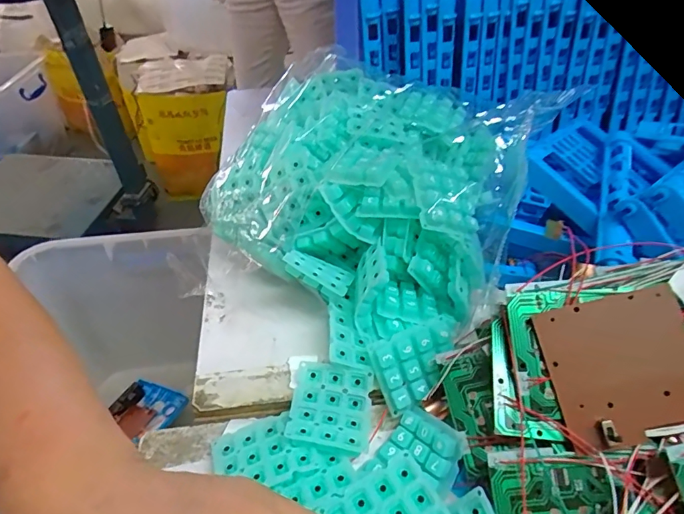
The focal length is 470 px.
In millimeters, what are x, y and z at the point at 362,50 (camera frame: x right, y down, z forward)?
(20, -199, 452)

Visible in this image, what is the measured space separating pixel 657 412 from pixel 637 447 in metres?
0.020

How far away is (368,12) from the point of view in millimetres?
437

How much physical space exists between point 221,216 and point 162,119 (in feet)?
4.230

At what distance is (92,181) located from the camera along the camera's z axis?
146.9 cm

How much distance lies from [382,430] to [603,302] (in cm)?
15.5

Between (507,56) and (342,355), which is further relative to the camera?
(507,56)

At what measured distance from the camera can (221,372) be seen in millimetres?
326

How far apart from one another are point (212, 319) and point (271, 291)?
0.172 feet

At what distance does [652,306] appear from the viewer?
0.251 meters

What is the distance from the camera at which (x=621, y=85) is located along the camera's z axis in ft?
1.602

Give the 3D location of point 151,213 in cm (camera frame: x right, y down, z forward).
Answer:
(-61.2, -14.0, 150.0)

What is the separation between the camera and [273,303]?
38.0 centimetres

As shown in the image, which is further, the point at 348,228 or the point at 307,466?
the point at 348,228

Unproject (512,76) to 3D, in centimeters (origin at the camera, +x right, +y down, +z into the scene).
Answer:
(17.6, -18.5, 48.1)

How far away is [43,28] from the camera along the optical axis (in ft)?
6.674

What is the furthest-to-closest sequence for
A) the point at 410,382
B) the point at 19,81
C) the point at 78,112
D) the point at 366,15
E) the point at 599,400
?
the point at 78,112 → the point at 19,81 → the point at 366,15 → the point at 410,382 → the point at 599,400

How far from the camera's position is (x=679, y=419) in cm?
23.7

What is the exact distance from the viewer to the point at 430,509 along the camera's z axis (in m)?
0.244

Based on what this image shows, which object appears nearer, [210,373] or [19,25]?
[210,373]

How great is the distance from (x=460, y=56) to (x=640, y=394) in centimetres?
35.1

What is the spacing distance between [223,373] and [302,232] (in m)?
0.116

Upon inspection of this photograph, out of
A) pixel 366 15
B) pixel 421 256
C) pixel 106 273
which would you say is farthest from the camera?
pixel 106 273
